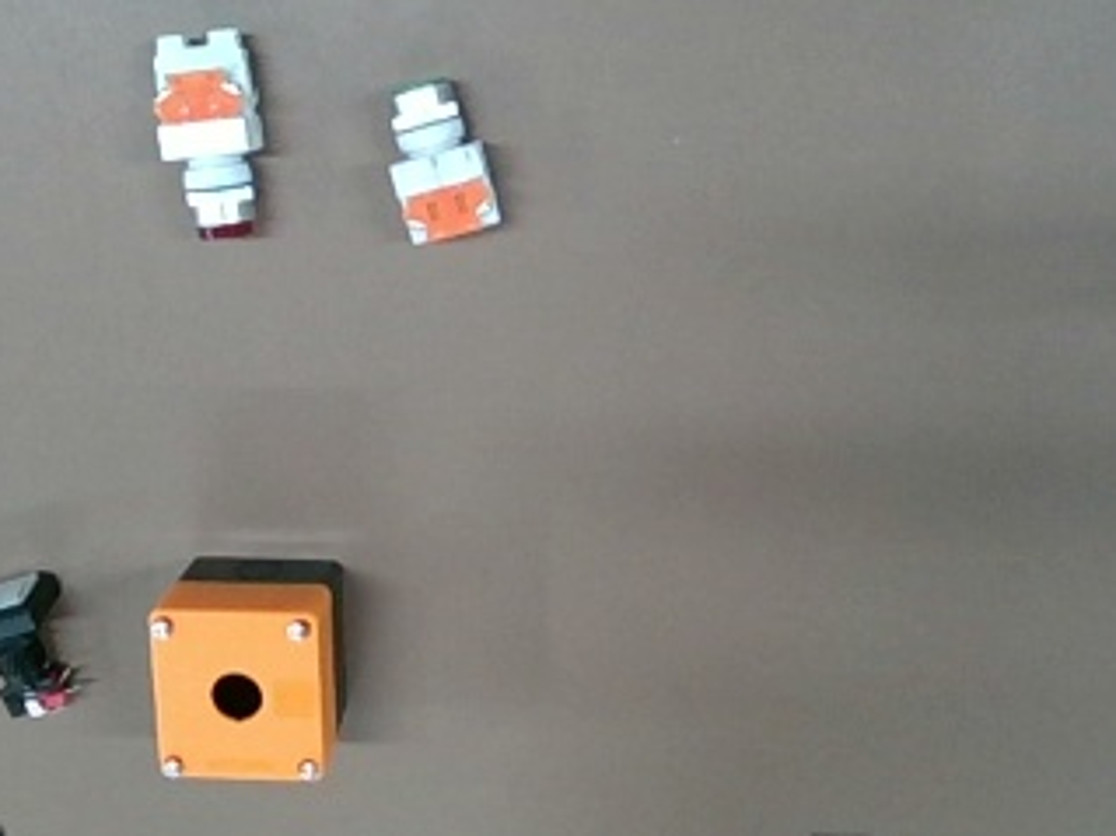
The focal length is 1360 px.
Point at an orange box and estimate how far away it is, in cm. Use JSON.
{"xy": [246, 638], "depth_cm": 56.4}
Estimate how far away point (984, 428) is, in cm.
58.6
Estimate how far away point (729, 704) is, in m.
0.624
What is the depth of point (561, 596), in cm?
61.6
